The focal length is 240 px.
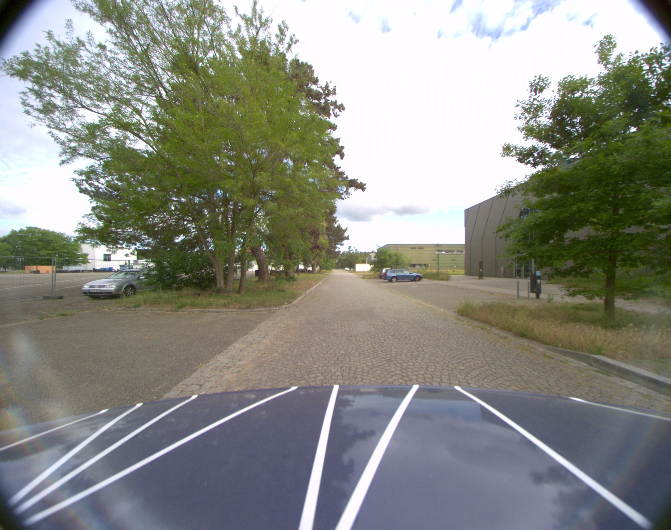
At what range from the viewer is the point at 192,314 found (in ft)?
27.6

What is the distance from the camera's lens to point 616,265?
5.91m

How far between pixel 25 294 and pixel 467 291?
28202 mm

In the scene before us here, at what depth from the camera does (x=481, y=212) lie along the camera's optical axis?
3159 cm

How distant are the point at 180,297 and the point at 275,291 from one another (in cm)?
565

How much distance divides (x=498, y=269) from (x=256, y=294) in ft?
92.6

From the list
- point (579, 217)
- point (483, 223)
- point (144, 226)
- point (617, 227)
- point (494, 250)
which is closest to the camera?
point (617, 227)

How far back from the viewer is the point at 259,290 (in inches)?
605

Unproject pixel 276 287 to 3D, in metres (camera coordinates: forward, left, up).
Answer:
(16.06, 4.11, -1.36)

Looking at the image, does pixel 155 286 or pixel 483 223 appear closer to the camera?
pixel 155 286

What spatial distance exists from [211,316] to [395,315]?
6503 millimetres

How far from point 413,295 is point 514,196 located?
32.1 feet

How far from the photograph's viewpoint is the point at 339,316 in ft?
27.4

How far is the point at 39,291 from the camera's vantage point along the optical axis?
16126mm

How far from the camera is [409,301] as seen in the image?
41.8 feet

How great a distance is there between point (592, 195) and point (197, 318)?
434 inches

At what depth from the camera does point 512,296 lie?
13.3 meters

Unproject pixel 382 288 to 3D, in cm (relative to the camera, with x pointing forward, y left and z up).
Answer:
(2002, -387, -180)

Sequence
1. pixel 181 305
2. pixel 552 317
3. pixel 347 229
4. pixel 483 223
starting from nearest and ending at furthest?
1. pixel 552 317
2. pixel 181 305
3. pixel 483 223
4. pixel 347 229

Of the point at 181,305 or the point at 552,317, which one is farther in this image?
the point at 181,305

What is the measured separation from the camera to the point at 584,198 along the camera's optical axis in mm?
5184

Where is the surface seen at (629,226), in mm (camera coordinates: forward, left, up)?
(4773, -5928, 825)

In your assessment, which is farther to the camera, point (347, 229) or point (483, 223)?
point (347, 229)
